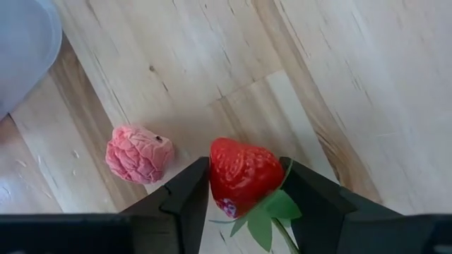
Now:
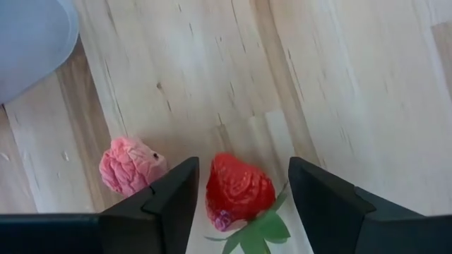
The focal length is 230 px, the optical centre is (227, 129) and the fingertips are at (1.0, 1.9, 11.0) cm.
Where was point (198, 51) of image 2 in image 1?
[185, 23]
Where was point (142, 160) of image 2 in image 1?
[144, 144]
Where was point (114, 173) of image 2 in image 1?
[119, 162]
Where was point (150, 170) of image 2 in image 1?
[154, 153]
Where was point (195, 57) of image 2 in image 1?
[183, 31]
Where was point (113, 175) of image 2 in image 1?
[119, 163]
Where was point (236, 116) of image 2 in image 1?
[236, 84]
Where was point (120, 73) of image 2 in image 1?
[110, 62]
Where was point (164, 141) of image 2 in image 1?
[166, 123]
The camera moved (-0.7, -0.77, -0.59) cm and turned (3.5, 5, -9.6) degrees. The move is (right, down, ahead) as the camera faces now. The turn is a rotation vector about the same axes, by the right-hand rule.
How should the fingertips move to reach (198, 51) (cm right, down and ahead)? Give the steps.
Match in image 1: (185, 23)
Lens distortion: small
With the camera's turn undone = (185, 23) rotated by (-3.5, -5, 9.6) degrees = (182, 31)
Disparity in y = 31 - 51 = -20 px
Pixels from centre = 31 - 129 = -98 px
Depth = (focal length * move down - pixels from centre * move ahead) / disparity = (230 * (-0.77) - (-98) * (-0.59)) / (-20) = (-177.1 - 57.82) / (-20) = -234.92 / (-20) = 11.7 cm
Right of the camera = (x - centre x) * depth / focal length = (198 - 227) * 11.7 / 230 = -1.5 cm
Down from the camera = (y - centre y) * depth / focal length = (51 - 129) * 11.7 / 230 = -4.0 cm
Offset = (right, down, depth) - fingertips = (-1.5, -4.0, 11.7) - (1.0, 1.9, 11.0) = (-2.5, -5.9, 0.7) cm
Between the fingers? no
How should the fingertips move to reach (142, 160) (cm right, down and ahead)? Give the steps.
Match in image 1: (144, 144)
Lens distortion: small
With the camera's turn undone = (144, 144) rotated by (-3.5, -5, 9.6) degrees = (118, 143)
Disparity in x = 118 - 142 = -24 px
Pixels from centre = 118 - 227 = -109 px
Depth = (focal length * move right - pixels from centre * move ahead) / disparity = (230 * (-0.7) - (-109) * (-0.59)) / (-24) = (-161 - 64.31) / (-24) = -225.31 / (-24) = 9.4 cm
Right of the camera = (x - centre x) * depth / focal length = (142 - 227) * 9.4 / 230 = -3.5 cm
Down from the camera = (y - centre y) * depth / focal length = (160 - 129) * 9.4 / 230 = 1.3 cm
Offset = (right, down, depth) - fingertips = (-3.5, 1.3, 9.4) - (1.0, 1.9, 11.0) = (-4.5, -0.6, -1.6) cm
Between the fingers? maybe
